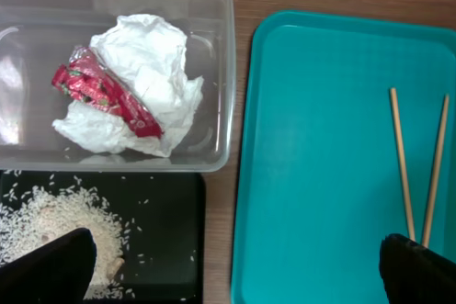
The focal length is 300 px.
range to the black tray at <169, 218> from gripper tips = 30.7 cm
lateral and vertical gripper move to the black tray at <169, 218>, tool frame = 8.9 cm left and 18.6 cm down
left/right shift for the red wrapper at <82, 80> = 17.9 cm left
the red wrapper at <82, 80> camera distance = 34.0 cm
